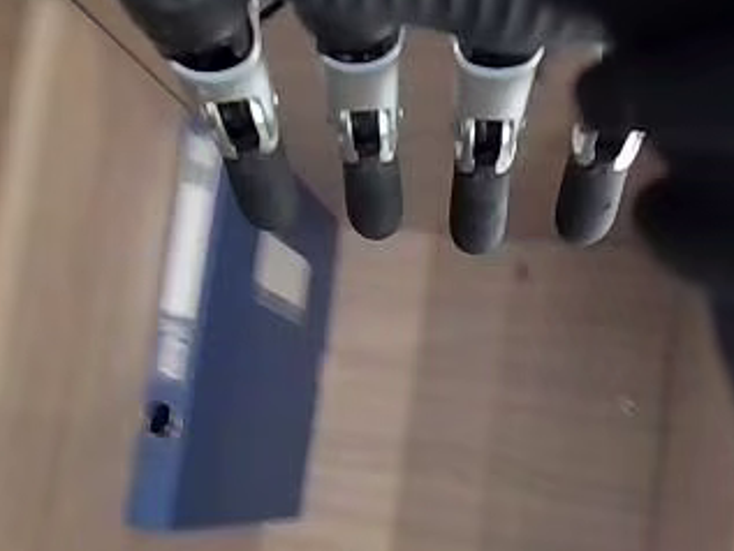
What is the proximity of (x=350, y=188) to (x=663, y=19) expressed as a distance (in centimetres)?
13.8

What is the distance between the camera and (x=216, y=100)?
0.142 metres

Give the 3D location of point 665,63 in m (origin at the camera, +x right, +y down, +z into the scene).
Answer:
(0.023, -0.016, 0.060)

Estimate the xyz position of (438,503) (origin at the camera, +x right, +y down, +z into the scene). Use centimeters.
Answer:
(5.8, 19.0, 58.0)

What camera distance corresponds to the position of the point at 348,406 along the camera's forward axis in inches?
24.56

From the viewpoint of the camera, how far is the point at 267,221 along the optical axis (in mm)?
179

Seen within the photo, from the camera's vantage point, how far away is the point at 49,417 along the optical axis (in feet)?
1.154

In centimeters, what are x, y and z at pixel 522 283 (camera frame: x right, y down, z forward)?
(13.3, 0.8, 62.9)

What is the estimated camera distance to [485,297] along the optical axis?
24.90 inches

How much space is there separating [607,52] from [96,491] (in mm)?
379

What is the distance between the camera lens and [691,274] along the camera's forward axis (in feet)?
0.219

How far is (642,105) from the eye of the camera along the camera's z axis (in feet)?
0.211

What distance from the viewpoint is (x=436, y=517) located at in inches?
22.67

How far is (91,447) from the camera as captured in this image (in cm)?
37.7
